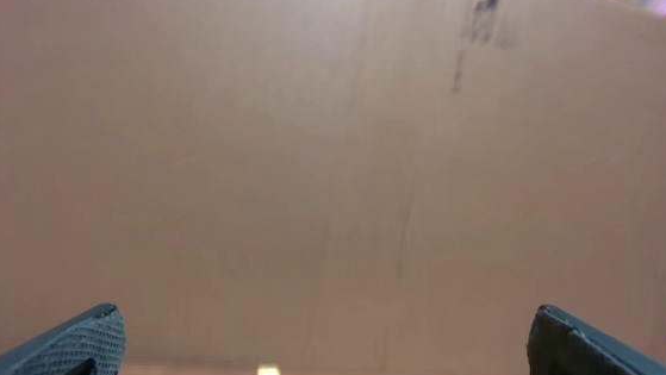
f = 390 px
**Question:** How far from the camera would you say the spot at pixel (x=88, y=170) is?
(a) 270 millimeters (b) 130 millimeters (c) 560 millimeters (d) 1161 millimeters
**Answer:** (c) 560 millimeters

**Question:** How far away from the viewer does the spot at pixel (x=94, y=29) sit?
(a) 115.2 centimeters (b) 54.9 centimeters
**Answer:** (b) 54.9 centimeters

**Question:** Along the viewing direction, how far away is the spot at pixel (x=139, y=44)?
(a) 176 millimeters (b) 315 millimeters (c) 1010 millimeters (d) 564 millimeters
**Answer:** (d) 564 millimeters

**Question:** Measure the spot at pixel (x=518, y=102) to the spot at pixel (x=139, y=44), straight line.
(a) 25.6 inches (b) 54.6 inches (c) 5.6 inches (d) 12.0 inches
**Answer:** (a) 25.6 inches

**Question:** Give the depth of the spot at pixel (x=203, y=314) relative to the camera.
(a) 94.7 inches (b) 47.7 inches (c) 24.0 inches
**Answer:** (c) 24.0 inches

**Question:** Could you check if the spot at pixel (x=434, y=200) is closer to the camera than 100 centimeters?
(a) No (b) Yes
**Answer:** (b) Yes

